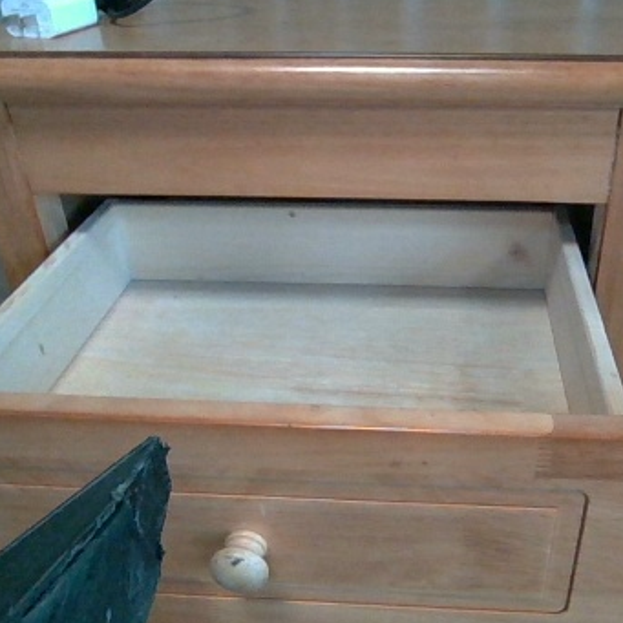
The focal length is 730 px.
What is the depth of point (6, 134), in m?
0.457
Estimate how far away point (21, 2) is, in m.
0.453
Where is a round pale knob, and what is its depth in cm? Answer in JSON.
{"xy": [240, 567], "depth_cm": 30.5}
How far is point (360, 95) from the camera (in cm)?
41.7
